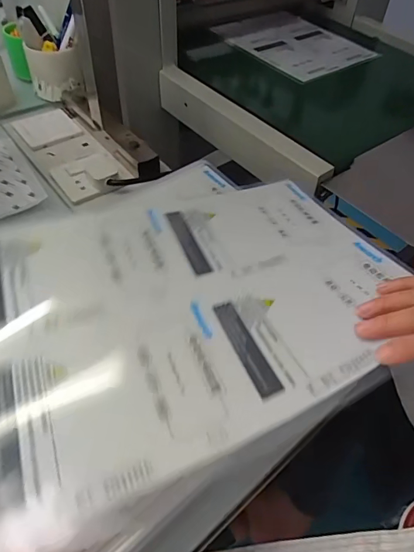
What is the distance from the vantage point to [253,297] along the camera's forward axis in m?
0.38

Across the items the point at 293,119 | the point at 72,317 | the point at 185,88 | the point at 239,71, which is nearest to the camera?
the point at 72,317

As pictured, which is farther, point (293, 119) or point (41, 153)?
point (293, 119)

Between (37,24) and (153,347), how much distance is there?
63.3cm

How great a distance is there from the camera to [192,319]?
362 millimetres

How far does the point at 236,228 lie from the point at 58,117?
0.46 metres

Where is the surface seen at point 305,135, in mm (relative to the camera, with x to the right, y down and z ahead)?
(262, -373, 1046)

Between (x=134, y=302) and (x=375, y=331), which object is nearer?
(x=375, y=331)

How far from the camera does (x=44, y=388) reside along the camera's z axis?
0.31 m

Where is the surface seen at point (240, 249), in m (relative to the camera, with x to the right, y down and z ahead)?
(0.035, -0.028, 0.422)

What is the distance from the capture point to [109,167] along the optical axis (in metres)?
0.61

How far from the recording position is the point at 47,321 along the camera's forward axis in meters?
0.35

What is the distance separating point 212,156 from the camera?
2.558 feet

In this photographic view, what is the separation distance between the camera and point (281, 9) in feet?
3.39

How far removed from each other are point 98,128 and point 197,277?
0.40 metres

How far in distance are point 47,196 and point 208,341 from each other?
0.35 meters

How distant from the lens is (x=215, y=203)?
0.48m

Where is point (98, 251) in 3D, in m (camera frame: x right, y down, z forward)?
(-0.105, -0.025, 0.407)

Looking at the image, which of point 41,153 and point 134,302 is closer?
point 134,302

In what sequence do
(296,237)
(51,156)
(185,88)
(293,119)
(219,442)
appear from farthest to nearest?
1. (293,119)
2. (185,88)
3. (51,156)
4. (296,237)
5. (219,442)

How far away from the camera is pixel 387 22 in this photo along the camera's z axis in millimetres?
1131

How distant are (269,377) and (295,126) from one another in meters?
0.86

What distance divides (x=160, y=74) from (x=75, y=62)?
0.16 m
